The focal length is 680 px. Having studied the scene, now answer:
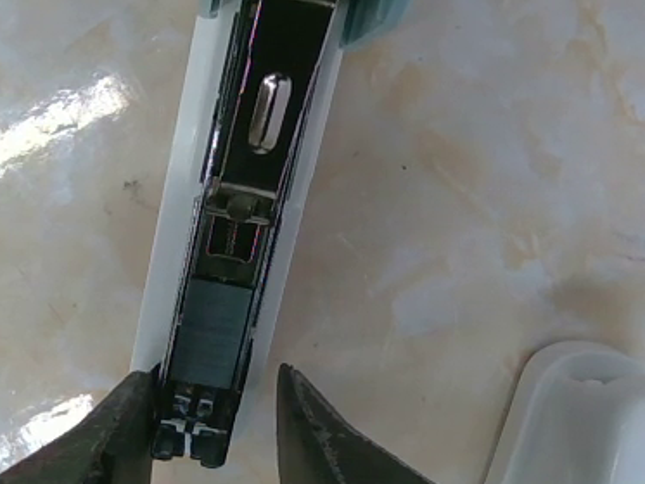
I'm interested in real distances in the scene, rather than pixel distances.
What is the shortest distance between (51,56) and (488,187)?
0.100m

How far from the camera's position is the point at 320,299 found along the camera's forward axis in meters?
0.159

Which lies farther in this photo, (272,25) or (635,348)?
(635,348)

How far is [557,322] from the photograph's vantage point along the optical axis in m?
0.171

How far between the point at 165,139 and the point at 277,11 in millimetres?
43

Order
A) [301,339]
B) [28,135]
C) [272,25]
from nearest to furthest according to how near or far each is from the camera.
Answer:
[272,25], [28,135], [301,339]

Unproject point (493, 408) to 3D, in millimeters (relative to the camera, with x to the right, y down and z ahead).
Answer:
(42, 42, 173)

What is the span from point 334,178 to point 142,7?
0.177 ft

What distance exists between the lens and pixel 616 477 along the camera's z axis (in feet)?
0.446

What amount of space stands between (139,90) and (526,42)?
8.3 centimetres

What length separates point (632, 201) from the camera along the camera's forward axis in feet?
0.549

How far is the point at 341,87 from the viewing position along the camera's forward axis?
0.149m

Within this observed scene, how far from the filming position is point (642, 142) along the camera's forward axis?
165mm

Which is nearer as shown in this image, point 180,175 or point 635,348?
point 180,175

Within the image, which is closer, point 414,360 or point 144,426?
point 144,426

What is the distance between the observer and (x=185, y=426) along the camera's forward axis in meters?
0.134

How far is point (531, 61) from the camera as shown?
0.512ft

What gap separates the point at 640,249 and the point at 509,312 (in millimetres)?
34

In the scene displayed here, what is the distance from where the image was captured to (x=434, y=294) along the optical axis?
163 mm

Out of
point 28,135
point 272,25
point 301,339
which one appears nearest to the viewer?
point 272,25

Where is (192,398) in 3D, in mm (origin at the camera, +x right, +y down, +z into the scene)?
(-26, 31, 133)

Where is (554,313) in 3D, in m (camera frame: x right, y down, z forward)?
(0.055, 0.018, 0.170)
